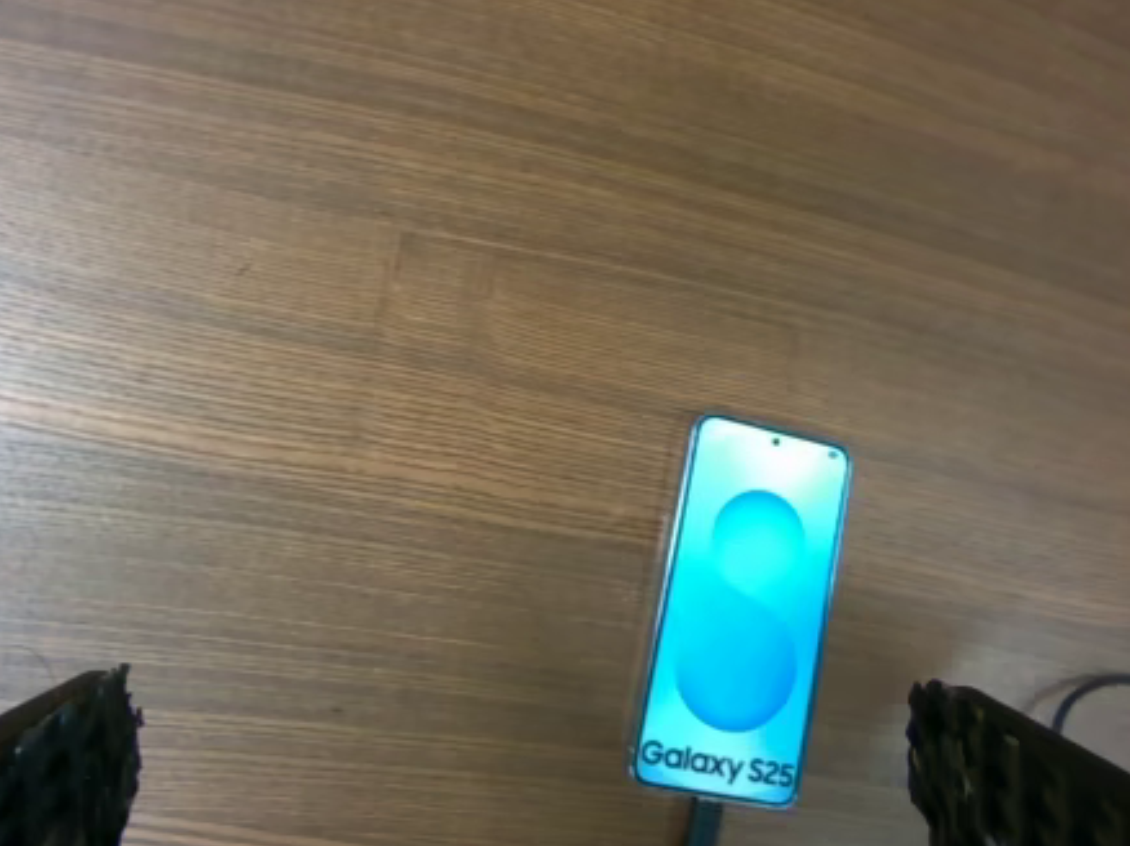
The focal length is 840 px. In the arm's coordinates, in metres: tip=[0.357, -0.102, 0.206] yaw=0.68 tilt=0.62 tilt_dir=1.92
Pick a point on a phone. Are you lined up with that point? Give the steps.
Phone: pixel (731, 684)
Going straight down, the gripper lands at: (401, 592)
Offset right in the picture ≈ 0.128 m
Offset up in the picture ≈ -0.037 m
Picture right, in the arm's axes = (cos(yaw), sin(yaw)) = (cos(0.68), sin(0.68)) = (0.778, 0.629)
Picture up, in the arm's axes = (-sin(yaw), cos(yaw)) = (-0.629, 0.778)
Move = offset right × picture right + offset up × picture up = 0.128 × (0.778, 0.629) + (-0.037) × (-0.629, 0.778) = (0.123, 0.052) m
Goal = tip + move = (0.357, -0.102) + (0.123, 0.052) = (0.480, -0.050) m
Length of the move = √(0.123² + 0.052²) = 0.134 m
Lined up (within 0.02 m)? 0.134 ≥ 0.02, so no
